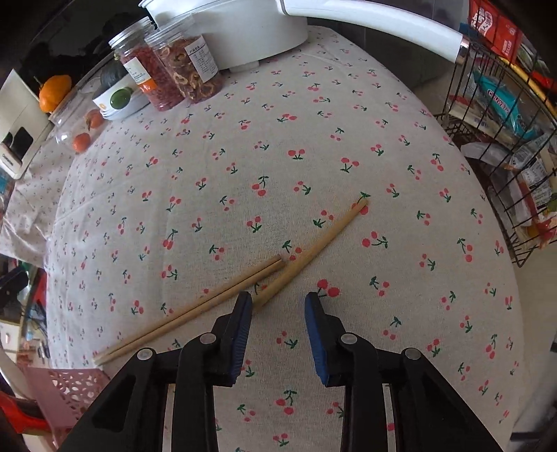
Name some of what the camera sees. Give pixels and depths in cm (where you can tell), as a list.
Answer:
- cherry-print tablecloth [348,104]: 17.0 cm
- pink perforated holder [66,386]
- long handle [376,27]
- white pot [243,31]

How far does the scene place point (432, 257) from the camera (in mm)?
117

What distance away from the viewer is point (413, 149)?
0.142 m

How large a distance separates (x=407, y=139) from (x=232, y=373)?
0.668ft

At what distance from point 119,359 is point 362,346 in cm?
19.9

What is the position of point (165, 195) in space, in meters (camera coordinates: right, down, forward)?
(-0.106, -0.045, 0.173)

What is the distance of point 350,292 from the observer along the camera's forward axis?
0.123m

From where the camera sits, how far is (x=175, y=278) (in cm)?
14.6

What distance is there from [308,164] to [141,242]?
159 mm

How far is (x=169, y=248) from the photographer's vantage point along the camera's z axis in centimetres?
15.6

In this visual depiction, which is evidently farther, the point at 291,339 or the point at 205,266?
the point at 205,266

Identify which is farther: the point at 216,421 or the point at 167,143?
the point at 167,143

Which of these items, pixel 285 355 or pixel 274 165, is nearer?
pixel 285 355

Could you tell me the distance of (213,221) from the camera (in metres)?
0.156

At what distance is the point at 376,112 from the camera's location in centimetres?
16.1

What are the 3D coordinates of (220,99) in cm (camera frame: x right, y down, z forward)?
(-7.1, -17.2, 20.4)

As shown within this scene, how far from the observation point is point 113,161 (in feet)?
0.699

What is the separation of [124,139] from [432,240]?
1.253 feet
